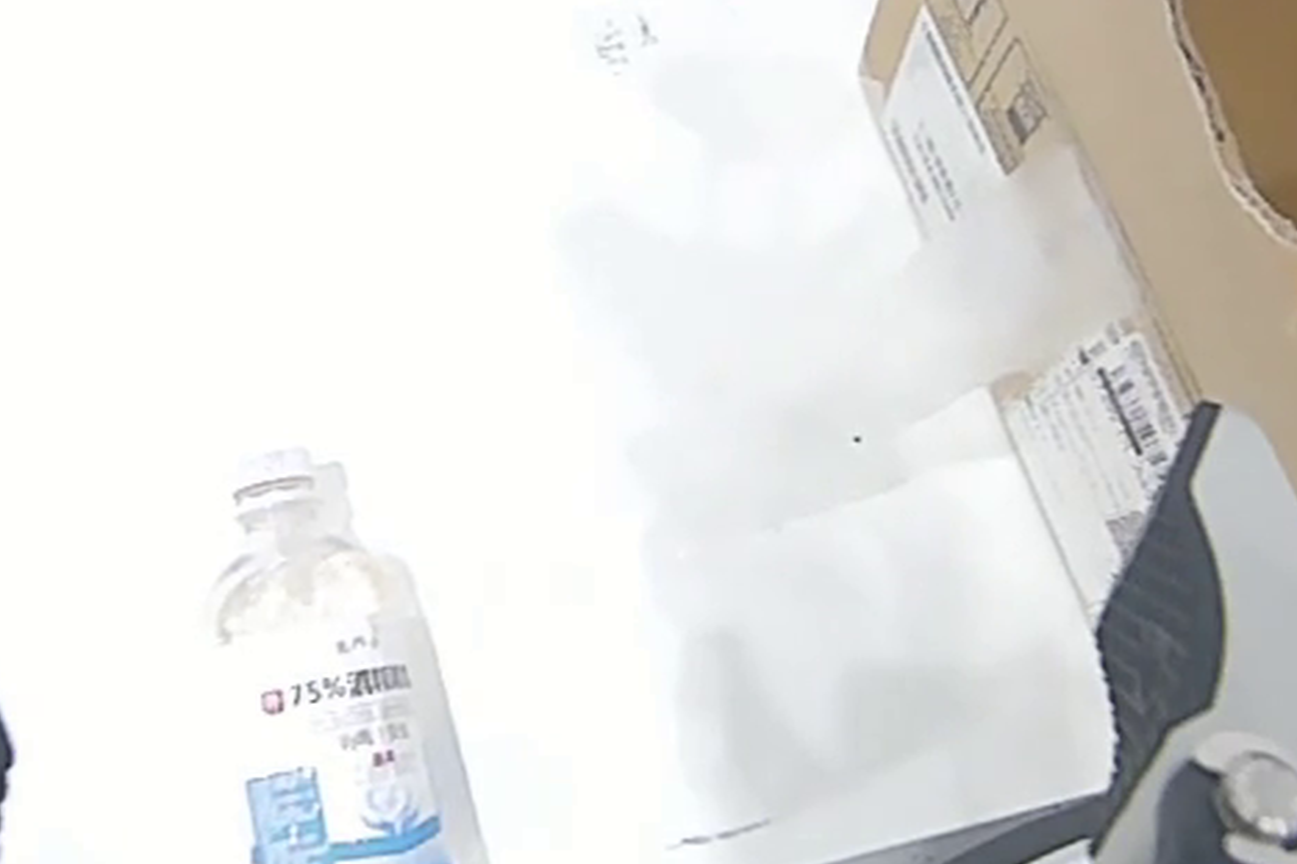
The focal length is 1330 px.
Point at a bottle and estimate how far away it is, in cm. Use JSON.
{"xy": [345, 757], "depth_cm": 42.1}
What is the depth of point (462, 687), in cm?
45.0
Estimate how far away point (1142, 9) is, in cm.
22.2
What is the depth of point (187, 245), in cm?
48.0
